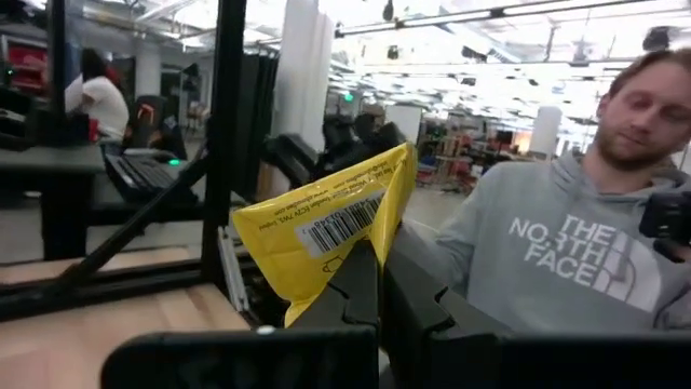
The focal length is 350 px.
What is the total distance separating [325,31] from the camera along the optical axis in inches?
155.74

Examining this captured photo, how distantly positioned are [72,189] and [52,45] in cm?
30.0

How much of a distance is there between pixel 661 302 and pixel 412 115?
4993 mm

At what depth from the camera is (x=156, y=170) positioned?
1.021 meters

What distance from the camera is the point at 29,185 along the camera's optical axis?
2.307ft

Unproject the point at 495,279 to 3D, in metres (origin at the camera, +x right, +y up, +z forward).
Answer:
(0.295, -0.164, 0.701)

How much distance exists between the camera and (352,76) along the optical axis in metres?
5.487

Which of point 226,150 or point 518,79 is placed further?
point 518,79

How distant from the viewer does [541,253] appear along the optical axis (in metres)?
0.638

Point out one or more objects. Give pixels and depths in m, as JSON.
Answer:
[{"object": "yellow tea sachet", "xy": [325, 226], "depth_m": 0.107}, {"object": "grey hoodie", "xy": [563, 259], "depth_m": 0.614}]

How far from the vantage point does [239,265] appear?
665mm

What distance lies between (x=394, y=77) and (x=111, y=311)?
5404mm

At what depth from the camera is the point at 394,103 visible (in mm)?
5480

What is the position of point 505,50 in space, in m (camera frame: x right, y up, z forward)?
(2.226, 2.086, 4.915)

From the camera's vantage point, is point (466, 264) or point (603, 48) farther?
point (603, 48)

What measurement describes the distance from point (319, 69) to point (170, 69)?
1.901 meters

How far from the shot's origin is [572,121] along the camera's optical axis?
4730 mm

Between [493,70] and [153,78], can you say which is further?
[493,70]
